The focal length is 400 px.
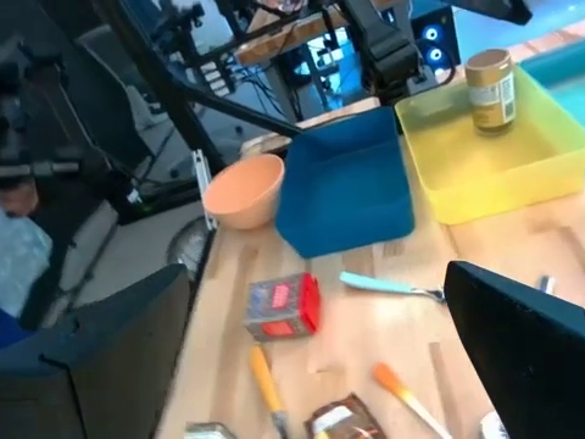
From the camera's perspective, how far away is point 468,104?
2.173 feet

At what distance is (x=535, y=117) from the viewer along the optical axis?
561 millimetres

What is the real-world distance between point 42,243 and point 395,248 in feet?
9.057

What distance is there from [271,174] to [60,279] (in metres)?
2.488

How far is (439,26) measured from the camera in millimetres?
2188

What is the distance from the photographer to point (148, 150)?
143.25 inches

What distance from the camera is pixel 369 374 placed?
40.6cm

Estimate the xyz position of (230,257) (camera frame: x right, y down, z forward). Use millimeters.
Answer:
(-100, 62, 645)

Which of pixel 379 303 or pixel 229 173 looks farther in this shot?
pixel 229 173

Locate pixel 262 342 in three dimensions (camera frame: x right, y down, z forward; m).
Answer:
(-0.037, 0.152, 0.492)

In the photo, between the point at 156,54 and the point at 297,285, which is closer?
the point at 297,285

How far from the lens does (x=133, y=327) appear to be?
74 mm

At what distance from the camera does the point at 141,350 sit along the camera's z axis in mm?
78

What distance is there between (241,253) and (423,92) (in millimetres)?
401

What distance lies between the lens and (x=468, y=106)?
26.09 inches

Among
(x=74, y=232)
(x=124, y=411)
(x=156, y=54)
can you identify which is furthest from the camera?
(x=74, y=232)

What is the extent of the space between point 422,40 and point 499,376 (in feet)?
8.202
